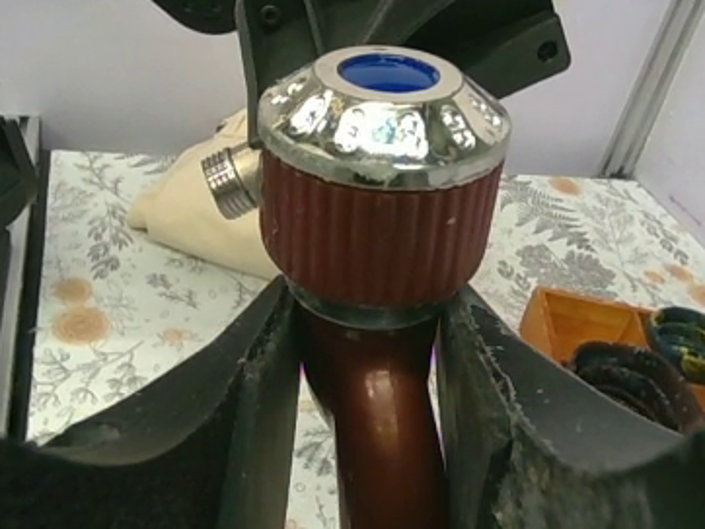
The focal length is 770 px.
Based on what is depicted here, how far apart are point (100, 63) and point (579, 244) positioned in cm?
53.1

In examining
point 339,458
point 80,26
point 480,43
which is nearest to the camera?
point 339,458

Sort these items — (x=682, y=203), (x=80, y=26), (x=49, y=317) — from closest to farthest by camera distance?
(x=49, y=317) → (x=80, y=26) → (x=682, y=203)

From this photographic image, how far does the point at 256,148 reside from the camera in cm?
21.1

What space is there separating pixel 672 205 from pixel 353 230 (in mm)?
912

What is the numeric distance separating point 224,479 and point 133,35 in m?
0.76

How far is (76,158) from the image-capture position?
735 mm

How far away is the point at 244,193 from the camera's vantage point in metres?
0.21

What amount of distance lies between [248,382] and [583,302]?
58.3 cm

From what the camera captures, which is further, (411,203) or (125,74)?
(125,74)

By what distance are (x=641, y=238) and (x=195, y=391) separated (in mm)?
832

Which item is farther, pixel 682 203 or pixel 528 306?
pixel 682 203

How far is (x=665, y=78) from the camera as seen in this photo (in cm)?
92.5

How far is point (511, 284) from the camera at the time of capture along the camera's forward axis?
72.0 cm

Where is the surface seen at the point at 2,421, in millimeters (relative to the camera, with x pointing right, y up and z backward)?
(-217, -97, -486)

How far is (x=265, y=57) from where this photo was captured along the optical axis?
9.17 inches

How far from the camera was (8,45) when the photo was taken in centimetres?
72.8

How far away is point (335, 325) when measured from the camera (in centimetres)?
12.0

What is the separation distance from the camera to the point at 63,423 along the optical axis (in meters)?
0.49

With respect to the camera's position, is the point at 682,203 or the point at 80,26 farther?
the point at 682,203

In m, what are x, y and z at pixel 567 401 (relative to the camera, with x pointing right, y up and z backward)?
(0.024, -0.015, -0.086)

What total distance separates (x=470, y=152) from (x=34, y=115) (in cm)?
76.8

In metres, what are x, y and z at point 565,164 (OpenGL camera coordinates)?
(0.283, 0.133, -0.997)
